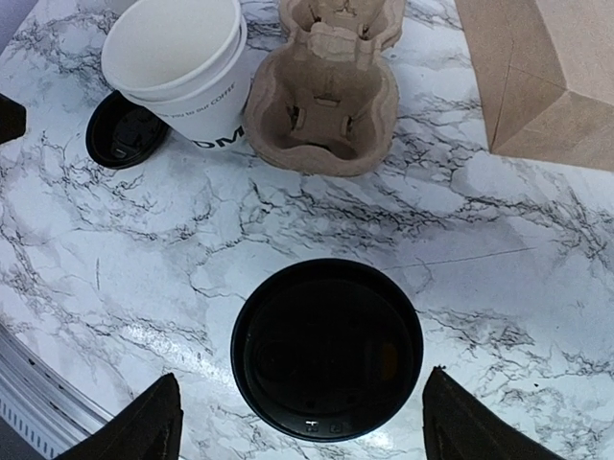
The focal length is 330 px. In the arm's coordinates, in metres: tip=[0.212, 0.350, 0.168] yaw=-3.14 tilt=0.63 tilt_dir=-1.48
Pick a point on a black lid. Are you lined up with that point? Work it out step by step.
Black lid: pixel (327, 345)
Going straight down, the gripper lands at: (307, 367)
Gap right in the image ≈ 0.009 m
Gap up in the image ≈ 0.009 m
Image right, in the arm's axes = (cos(yaw), sin(yaw)) = (cos(-3.14), sin(-3.14)) = (-1.000, -0.002)
Image up, in the arm's axes = (-sin(yaw), cos(yaw)) = (0.002, -1.000)
Move = gap right * image right + gap up * image up = 0.009 * (-1.000, -0.002) + 0.009 * (0.002, -1.000) = (-0.009, -0.009) m
Goal = tip + move = (0.212, 0.350) + (-0.009, -0.009) = (0.203, 0.341) m
Length of the move = sqrt((-0.009)^2 + (-0.009)^2) = 0.013 m
Lined up (within 0.02 m)? 0.013 < 0.02, so yes
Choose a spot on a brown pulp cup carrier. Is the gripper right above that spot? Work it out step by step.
Brown pulp cup carrier: pixel (322, 104)
Going straight down, the gripper lands at: (307, 367)
Gap right in the image ≈ 0.012 m
Gap up in the image ≈ 0.180 m
Image right, in the arm's axes = (cos(yaw), sin(yaw)) = (cos(-3.14), sin(-3.14)) = (-1.000, -0.002)
Image up, in the arm's axes = (-sin(yaw), cos(yaw)) = (0.002, -1.000)
Move = gap right * image right + gap up * image up = 0.012 * (-1.000, -0.002) + 0.180 * (0.002, -1.000) = (-0.012, -0.180) m
Goal = tip + move = (0.212, 0.350) + (-0.012, -0.180) = (0.200, 0.170) m
Length of the move = sqrt((-0.012)^2 + (-0.180)^2) = 0.180 m
Lined up (within 0.02 m)? 0.180 >= 0.02, so no
